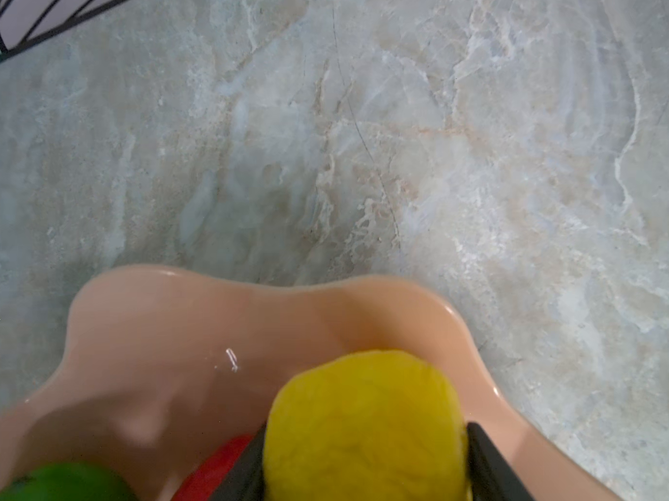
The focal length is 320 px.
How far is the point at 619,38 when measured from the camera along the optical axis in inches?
6.60

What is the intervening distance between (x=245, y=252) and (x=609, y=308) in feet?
0.625

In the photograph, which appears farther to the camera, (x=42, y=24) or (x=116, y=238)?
(x=42, y=24)

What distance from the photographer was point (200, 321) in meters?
0.124

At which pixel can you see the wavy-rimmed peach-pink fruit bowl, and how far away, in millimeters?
(189, 323), 124 millimeters

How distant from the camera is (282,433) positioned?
0.077 metres

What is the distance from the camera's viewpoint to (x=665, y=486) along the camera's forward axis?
14.1 centimetres

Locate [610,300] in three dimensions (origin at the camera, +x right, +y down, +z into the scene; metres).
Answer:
(0.142, 0.024, 0.153)

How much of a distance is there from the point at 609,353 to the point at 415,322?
126mm

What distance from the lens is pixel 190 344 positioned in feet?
0.429

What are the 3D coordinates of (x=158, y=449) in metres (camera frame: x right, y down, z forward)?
(-0.074, 0.079, 0.147)

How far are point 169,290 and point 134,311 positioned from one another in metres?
0.014

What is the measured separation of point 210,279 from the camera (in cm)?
11.6

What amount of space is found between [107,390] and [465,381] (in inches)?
5.19

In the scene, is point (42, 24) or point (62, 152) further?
point (42, 24)

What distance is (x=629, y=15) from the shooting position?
0.168 metres

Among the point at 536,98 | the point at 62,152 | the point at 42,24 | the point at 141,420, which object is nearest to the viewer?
the point at 141,420

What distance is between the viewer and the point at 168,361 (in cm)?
13.4

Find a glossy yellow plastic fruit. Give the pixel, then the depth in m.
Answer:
(363,433), 0.069 m
